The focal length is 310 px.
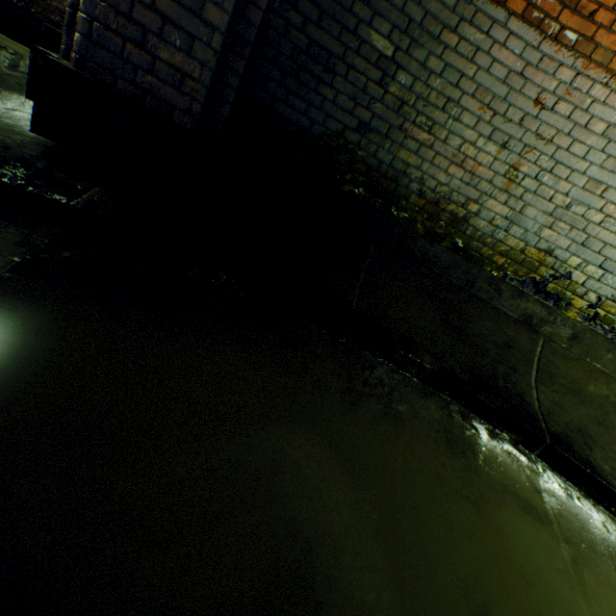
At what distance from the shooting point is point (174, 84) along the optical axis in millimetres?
1805

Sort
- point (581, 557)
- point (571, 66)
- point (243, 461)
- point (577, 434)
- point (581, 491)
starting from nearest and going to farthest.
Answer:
point (243, 461) → point (581, 557) → point (581, 491) → point (577, 434) → point (571, 66)

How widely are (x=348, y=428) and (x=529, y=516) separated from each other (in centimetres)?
83

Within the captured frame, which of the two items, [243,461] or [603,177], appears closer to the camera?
[243,461]

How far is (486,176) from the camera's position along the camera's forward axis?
273 centimetres

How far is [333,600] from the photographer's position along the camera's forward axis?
658 mm

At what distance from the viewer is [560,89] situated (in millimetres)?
2436

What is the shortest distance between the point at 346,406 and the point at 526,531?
79 cm

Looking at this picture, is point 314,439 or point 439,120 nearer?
point 314,439

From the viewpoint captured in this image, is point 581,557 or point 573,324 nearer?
point 581,557

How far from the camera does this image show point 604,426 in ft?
6.98

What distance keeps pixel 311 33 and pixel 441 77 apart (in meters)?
1.09

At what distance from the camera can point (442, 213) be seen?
289cm

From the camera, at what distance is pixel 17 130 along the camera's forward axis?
163 cm

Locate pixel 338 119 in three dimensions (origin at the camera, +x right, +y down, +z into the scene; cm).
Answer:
(26, -159, 261)

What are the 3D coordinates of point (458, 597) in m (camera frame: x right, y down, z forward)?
(0.39, 0.75, 0.80)

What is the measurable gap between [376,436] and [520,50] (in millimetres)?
3098

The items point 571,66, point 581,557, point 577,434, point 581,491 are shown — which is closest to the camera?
point 581,557

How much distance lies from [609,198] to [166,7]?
3422mm

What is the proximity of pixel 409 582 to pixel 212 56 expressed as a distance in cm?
250

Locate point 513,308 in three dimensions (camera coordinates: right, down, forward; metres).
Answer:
(1.90, 0.00, 2.84)

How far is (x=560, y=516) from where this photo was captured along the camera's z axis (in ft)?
4.39

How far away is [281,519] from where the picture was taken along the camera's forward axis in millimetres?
751
